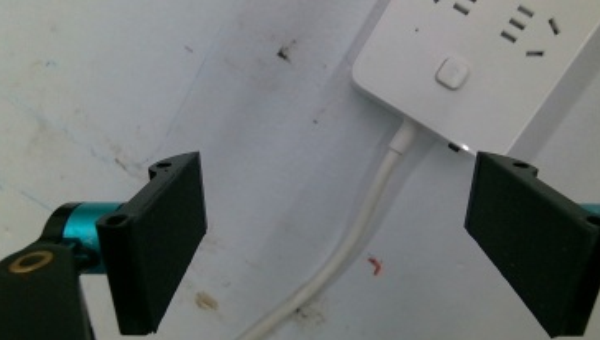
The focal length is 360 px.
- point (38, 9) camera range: 22.7cm
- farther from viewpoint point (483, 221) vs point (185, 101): Point (185, 101)
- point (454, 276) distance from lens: 20.9cm
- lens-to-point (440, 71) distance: 16.7cm
